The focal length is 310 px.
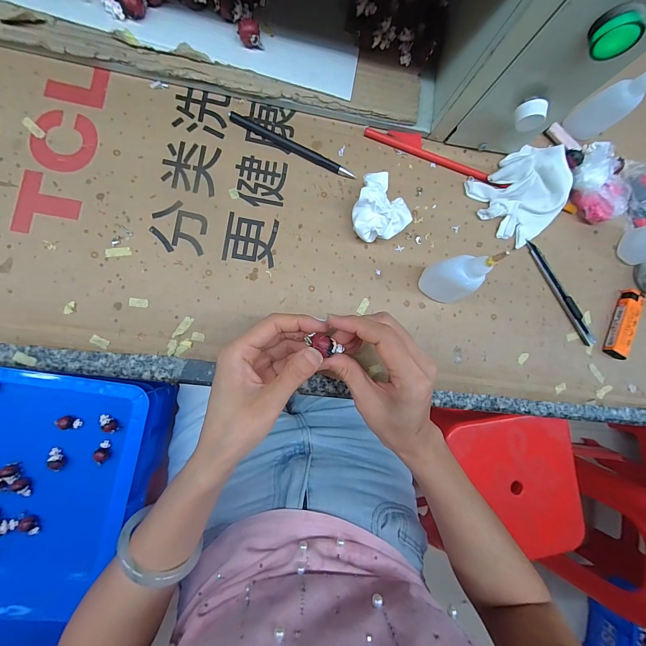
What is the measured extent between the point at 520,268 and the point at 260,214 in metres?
0.29

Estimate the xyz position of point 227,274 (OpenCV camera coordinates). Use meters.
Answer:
(-0.092, -0.046, 0.294)

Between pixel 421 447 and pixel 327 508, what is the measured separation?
0.14 m

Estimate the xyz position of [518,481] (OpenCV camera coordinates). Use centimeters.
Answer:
(38.8, 31.4, 62.5)

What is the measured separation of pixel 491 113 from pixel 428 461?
0.34m

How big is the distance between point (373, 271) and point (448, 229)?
0.10 metres

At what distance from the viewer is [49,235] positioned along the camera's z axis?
10.65 inches

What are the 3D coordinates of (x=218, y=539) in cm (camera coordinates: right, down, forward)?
(-11.1, 22.9, 33.3)

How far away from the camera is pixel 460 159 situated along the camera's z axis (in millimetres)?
351

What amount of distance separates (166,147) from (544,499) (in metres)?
0.87

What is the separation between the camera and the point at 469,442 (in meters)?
0.61

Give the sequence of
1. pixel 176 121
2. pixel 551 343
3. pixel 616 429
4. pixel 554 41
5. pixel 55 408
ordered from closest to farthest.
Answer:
pixel 554 41 → pixel 176 121 → pixel 551 343 → pixel 55 408 → pixel 616 429

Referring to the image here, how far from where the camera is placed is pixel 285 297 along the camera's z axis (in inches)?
11.89

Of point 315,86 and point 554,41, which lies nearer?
point 554,41

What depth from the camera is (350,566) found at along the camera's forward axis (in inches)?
11.44

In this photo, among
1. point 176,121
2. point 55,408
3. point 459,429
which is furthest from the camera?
point 459,429

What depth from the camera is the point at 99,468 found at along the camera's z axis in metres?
0.49

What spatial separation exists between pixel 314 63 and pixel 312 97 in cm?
3.6

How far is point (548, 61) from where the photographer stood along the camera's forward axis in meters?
0.25

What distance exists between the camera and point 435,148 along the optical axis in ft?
1.13

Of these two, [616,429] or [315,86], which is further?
[616,429]

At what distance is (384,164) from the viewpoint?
0.33 m
